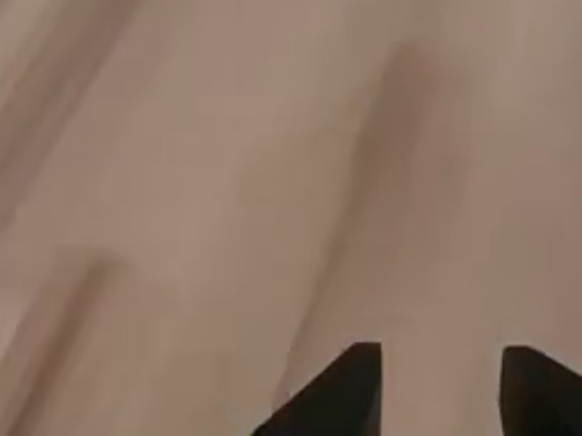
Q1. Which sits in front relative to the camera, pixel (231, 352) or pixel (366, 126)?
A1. Pixel (231, 352), it seems.

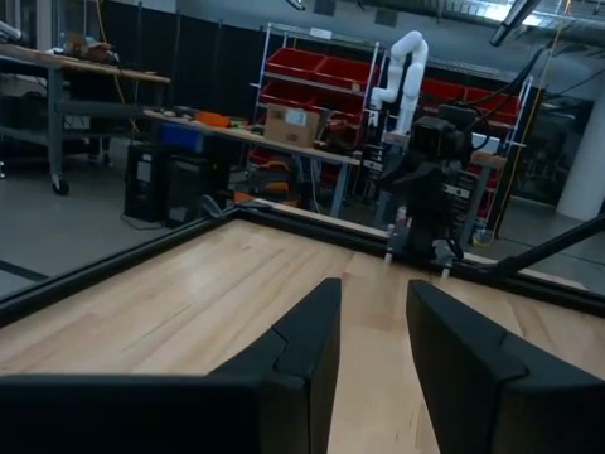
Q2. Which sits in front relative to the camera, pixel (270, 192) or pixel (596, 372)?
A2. Pixel (596, 372), it seems.

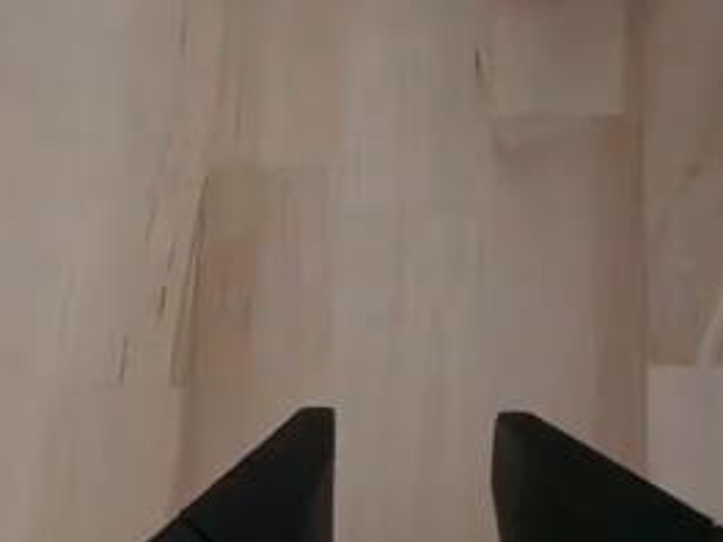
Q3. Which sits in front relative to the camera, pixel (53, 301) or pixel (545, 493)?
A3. Pixel (545, 493), it seems.

